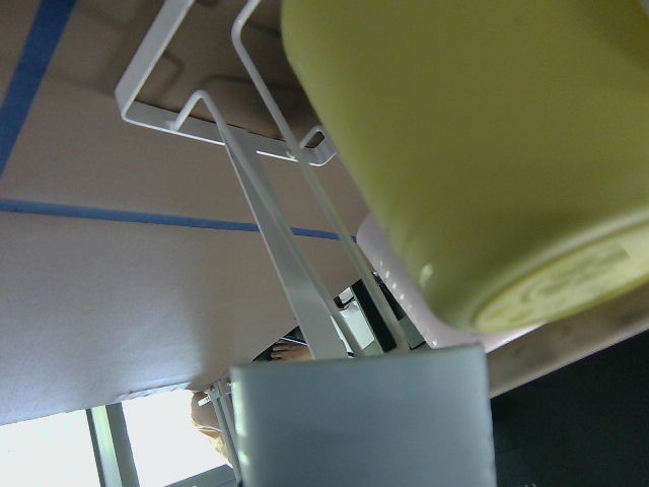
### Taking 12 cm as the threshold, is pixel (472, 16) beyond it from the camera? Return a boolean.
false

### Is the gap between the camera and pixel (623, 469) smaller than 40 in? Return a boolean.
true

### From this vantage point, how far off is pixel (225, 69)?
21.7 cm

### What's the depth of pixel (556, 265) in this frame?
7.2 cm

